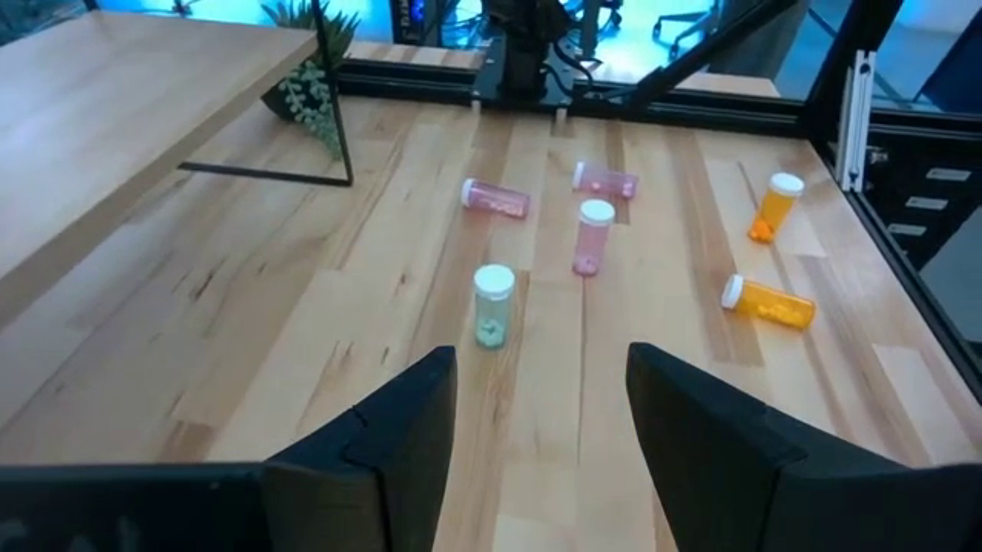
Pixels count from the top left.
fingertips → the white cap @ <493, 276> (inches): 8.6
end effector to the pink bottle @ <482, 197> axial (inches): 14.7
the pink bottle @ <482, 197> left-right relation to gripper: left
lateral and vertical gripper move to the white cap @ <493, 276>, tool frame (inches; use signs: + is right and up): (-0.5, -2.1)
